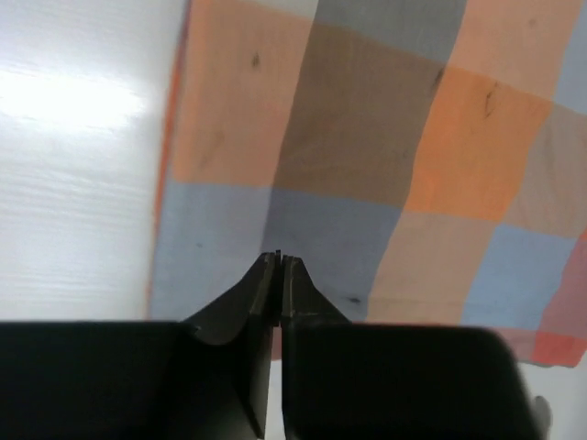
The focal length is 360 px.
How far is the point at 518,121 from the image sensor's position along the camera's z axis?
0.904 feet

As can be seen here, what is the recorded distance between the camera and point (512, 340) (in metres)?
0.372

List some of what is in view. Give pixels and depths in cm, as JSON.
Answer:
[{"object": "cloth", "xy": [384, 164], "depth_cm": 25.3}]

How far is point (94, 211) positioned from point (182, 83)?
0.091 meters

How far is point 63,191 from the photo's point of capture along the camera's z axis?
0.203 m

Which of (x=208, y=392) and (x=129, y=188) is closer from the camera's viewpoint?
(x=208, y=392)

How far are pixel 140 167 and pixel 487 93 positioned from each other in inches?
9.52

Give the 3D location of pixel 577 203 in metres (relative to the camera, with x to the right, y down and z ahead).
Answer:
(0.267, -0.018, 0.335)

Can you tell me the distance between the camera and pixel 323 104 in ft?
0.736

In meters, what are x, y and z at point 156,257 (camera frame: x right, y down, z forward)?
(-0.089, 0.022, 0.234)

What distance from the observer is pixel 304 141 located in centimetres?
22.9

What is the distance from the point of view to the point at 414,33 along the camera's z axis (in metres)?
0.225

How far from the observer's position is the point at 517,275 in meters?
0.339

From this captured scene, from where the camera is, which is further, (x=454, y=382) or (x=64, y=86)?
(x=64, y=86)

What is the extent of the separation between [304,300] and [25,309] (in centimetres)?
21.7

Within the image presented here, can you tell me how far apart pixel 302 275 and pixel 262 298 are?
0.069ft

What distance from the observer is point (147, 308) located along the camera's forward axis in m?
0.247

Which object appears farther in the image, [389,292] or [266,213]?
[389,292]
